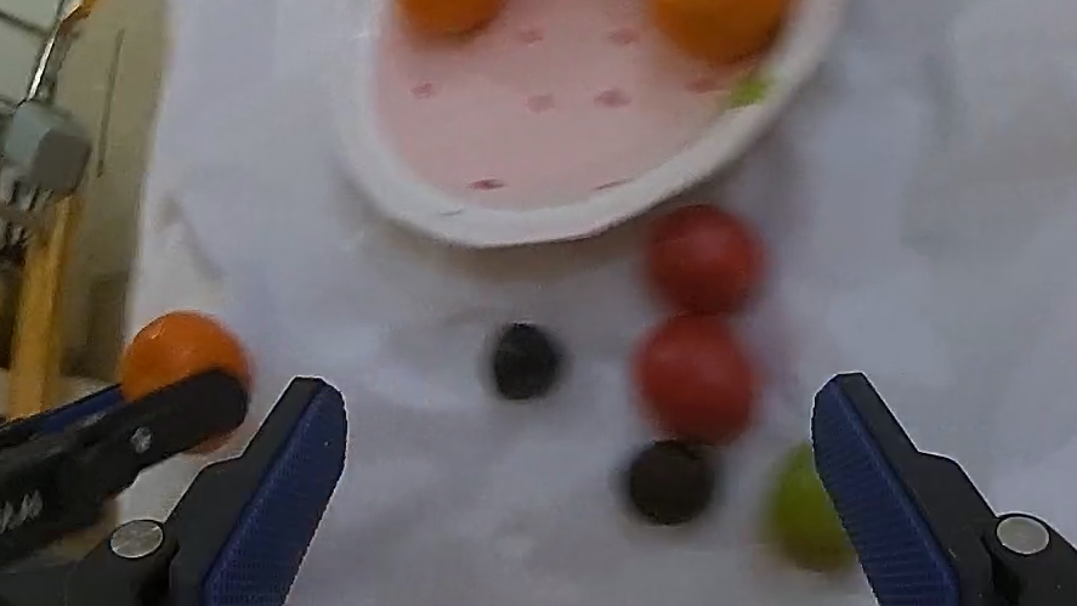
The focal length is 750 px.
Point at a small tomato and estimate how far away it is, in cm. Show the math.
Position in the image: (696, 378)
Edge pixels: (661, 325), (734, 438)
Size in the image = √((734 − 661)² + (438 − 325)²) = 135 px
True size ≈ 3.6 cm
Depth = focal length × true size ÷ size in the image = 750 × 3.6 ÷ 135 = 20.0 cm
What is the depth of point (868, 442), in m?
0.092
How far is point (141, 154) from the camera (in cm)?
143.8
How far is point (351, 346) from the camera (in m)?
0.256
